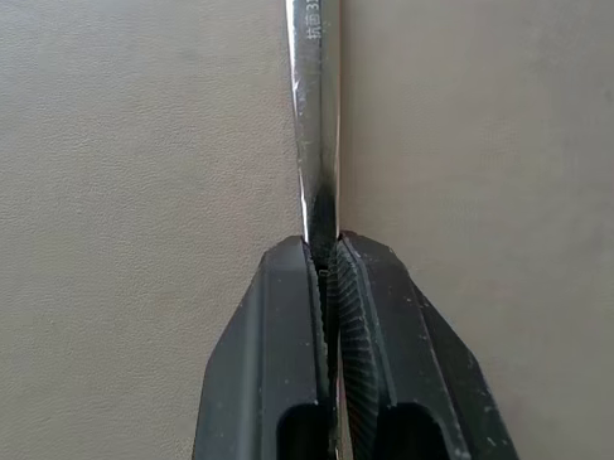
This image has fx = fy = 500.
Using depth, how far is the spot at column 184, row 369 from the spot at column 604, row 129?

around 0.10m

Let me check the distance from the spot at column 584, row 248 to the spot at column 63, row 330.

around 0.11m

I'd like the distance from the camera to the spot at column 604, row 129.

around 0.11m

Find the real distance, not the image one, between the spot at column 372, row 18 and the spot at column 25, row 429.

around 0.12m

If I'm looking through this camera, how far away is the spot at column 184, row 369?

around 0.10m

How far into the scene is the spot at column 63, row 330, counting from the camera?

around 0.10m

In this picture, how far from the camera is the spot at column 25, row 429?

around 0.10m

